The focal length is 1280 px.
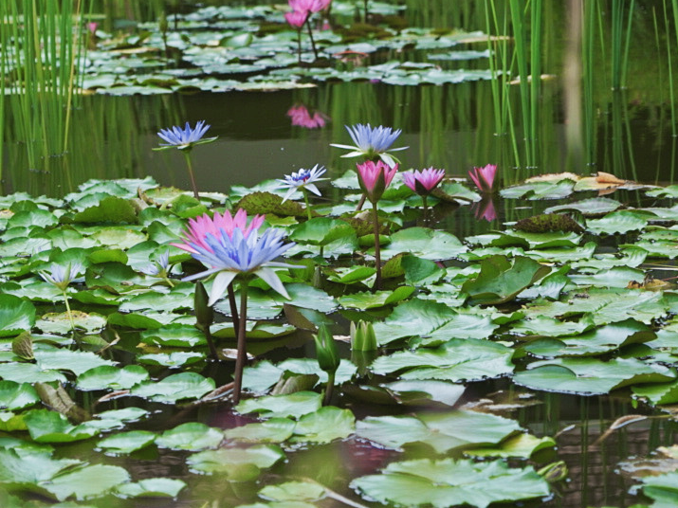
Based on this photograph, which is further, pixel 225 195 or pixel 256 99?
pixel 256 99

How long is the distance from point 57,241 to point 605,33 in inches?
97.3

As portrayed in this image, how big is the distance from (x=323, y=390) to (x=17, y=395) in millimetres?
314

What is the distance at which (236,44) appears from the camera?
3.58 m

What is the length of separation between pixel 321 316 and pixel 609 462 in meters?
0.44

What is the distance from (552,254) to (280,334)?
466 millimetres

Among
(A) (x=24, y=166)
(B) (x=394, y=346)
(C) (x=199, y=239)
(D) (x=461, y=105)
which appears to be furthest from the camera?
(D) (x=461, y=105)

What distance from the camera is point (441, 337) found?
144 cm

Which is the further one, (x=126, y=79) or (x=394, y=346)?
(x=126, y=79)

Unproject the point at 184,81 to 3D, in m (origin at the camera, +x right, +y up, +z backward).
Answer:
(-0.38, 0.43, -3.13)

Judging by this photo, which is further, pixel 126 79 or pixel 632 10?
pixel 126 79

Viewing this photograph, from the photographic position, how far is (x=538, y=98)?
236cm

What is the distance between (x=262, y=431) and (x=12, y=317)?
0.39 meters

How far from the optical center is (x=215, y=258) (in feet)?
3.84

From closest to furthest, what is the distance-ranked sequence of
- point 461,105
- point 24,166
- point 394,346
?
1. point 394,346
2. point 24,166
3. point 461,105

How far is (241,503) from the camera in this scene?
1091 millimetres

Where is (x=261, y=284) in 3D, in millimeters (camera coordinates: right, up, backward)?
(-99, -39, -1624)

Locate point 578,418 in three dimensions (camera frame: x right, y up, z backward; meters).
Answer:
(0.23, -0.16, -1.29)

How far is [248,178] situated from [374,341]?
996mm

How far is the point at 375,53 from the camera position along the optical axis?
11.5 feet

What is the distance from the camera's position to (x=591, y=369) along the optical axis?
4.46 ft

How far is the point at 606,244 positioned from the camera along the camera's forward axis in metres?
1.88

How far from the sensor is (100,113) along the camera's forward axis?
9.40 feet
